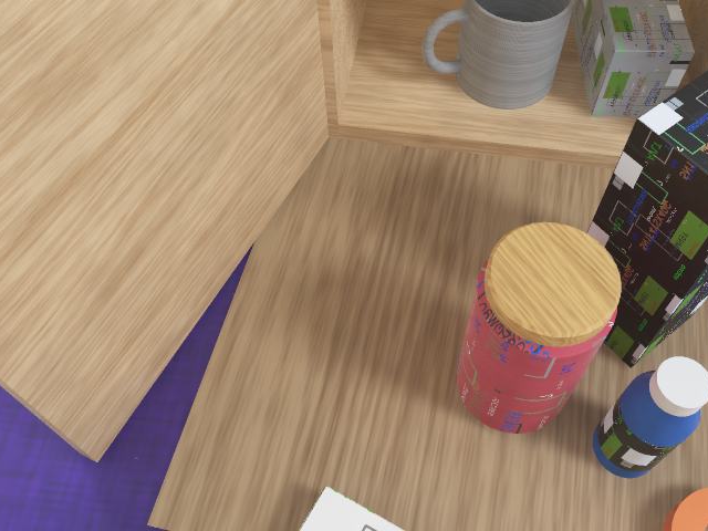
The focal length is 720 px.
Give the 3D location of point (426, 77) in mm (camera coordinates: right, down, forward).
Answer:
(65, -167, 642)

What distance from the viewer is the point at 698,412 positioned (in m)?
0.40

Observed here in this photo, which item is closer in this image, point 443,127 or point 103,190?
point 103,190

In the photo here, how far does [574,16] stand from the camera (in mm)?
664

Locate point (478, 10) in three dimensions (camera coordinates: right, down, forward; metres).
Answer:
(0.096, -0.197, 0.553)

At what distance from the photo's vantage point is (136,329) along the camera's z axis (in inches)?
18.18

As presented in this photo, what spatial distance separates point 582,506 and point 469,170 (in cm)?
28.2

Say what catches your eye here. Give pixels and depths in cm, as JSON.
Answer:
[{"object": "box", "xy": [630, 53], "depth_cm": 55.1}, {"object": "jar", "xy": [535, 324], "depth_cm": 36.4}, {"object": "mug", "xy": [503, 49], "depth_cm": 56.5}, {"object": "bottle", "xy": [652, 417], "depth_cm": 39.7}]

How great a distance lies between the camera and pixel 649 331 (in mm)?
465

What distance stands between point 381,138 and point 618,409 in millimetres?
307

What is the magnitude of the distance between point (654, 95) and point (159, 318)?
43.0 cm

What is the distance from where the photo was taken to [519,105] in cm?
61.6

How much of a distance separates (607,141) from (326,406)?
0.32m

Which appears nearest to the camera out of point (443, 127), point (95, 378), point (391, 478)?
point (95, 378)

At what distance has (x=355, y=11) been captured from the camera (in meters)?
0.63

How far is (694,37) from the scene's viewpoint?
0.63 metres

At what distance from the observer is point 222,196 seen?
0.49 m
